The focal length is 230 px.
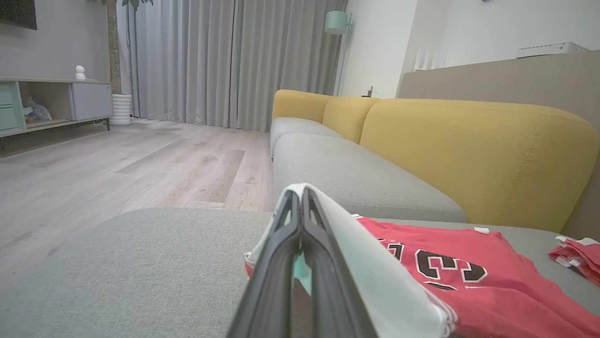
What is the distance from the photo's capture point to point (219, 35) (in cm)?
315.3

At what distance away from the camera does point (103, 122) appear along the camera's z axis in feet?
8.54

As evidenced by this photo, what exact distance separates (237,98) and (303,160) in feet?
9.72

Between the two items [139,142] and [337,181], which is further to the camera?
[139,142]

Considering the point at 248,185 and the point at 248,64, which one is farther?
the point at 248,64

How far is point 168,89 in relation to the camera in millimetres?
3288

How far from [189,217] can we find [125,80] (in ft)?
12.12

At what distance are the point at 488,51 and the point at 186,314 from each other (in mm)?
1906

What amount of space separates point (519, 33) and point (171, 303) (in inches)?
72.13

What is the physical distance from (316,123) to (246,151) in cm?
78.1

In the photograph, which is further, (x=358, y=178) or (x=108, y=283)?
(x=358, y=178)

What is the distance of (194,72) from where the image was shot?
3.26m

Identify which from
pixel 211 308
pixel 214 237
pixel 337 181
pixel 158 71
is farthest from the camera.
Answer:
pixel 158 71

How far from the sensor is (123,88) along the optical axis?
290.5 cm

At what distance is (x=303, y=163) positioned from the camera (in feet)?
2.88

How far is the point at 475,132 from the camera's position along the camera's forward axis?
0.76 m

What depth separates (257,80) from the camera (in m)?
3.42

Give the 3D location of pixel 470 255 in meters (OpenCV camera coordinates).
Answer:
(0.254, 0.113, 0.331)

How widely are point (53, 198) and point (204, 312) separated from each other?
1.36 metres

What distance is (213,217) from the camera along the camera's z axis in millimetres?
407

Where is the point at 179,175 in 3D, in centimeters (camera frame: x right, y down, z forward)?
(-79.8, -2.0, 151.4)

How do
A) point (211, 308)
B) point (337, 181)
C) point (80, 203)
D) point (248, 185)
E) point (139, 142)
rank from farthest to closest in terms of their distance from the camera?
point (139, 142), point (248, 185), point (80, 203), point (337, 181), point (211, 308)

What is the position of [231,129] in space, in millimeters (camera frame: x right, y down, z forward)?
(-1016, -745, 3440)
